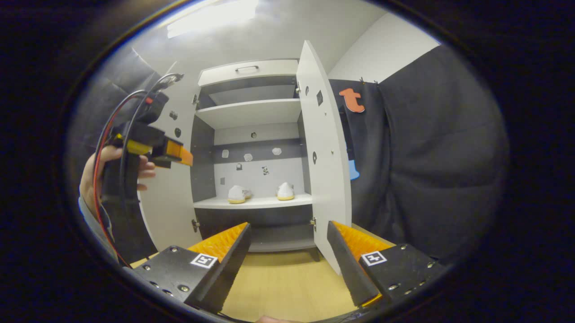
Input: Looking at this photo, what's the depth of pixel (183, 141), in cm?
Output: Estimated at 43.3 centimeters.
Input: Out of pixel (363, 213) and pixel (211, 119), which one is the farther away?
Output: Pixel (363, 213) is the farther one.
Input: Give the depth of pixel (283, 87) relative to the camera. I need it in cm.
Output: Depth: 67.0 centimeters.
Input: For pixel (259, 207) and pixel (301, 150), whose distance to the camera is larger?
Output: Farther: pixel (301, 150)
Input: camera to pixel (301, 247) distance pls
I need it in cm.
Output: About 47.3 centimeters.
